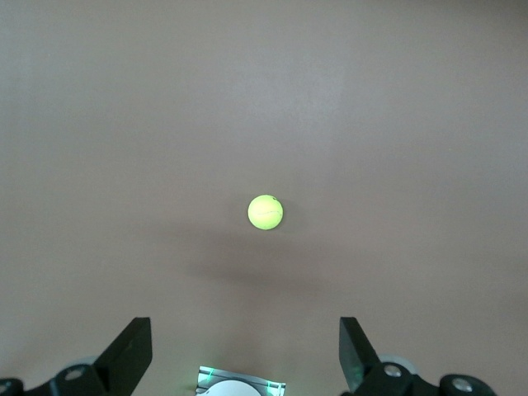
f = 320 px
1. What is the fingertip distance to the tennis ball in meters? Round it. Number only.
0.43
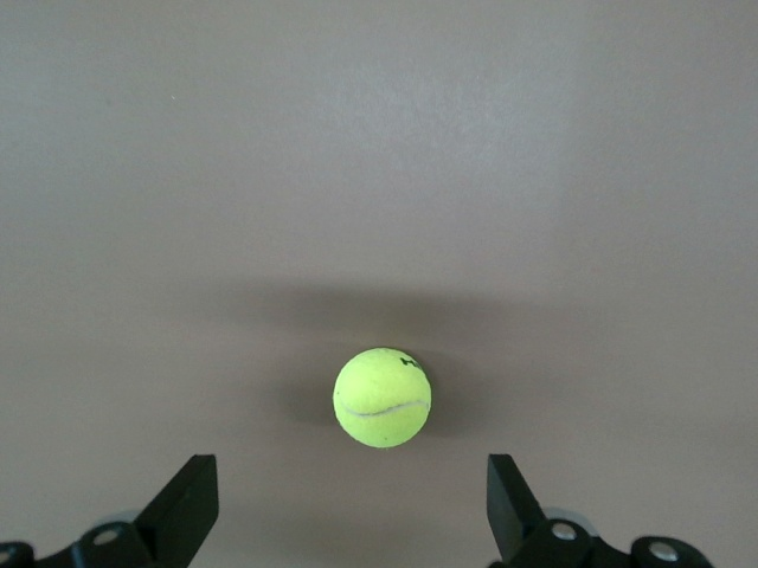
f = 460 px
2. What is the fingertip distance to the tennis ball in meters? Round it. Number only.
0.13
